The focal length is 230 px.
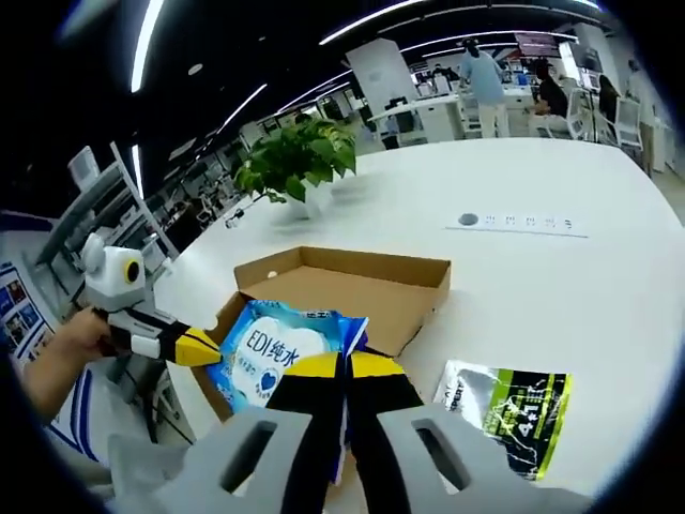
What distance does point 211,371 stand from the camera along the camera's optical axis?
179 mm

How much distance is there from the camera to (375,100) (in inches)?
177.99

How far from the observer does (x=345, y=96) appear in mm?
4928

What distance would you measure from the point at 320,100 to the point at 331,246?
619.6 centimetres

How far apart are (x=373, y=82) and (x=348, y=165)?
537.9cm

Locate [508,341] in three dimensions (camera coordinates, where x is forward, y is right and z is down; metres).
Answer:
(0.196, 0.192, 0.102)

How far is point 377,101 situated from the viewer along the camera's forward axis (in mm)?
4519

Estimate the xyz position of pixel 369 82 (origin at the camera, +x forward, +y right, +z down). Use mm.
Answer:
(4305, 630, -4120)

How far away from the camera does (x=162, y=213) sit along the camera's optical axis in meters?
4.56

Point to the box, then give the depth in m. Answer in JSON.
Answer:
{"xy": [353, 289], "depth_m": 0.317}

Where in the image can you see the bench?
[557,181]

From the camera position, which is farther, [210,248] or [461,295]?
[210,248]

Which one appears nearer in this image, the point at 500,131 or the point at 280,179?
the point at 280,179

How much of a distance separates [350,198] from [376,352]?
0.57 meters

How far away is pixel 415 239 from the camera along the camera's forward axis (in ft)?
1.34

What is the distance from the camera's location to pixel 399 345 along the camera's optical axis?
178 millimetres

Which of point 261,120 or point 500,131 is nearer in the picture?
point 500,131

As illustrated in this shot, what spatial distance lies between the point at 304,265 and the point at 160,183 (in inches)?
262.72

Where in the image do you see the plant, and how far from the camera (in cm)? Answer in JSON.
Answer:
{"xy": [299, 160], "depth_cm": 55.2}

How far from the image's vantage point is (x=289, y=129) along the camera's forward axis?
1.698 ft
